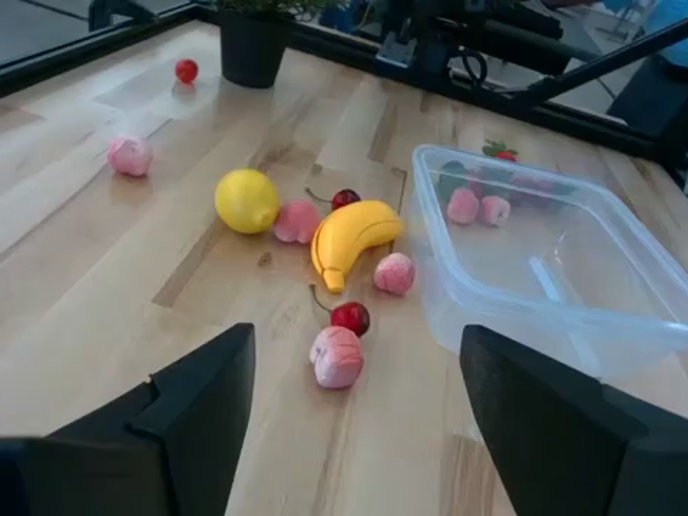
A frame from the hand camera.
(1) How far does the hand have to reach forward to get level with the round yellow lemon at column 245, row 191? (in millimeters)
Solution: 281
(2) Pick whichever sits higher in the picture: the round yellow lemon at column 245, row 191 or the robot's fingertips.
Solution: the round yellow lemon at column 245, row 191
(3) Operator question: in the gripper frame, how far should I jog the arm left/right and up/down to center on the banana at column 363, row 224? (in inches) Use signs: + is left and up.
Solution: [-1, -2]
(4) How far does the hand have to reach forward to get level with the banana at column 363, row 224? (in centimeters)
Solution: 29
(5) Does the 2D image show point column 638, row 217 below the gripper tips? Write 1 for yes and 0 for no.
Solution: 0
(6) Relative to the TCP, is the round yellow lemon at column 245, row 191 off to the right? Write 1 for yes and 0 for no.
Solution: 0
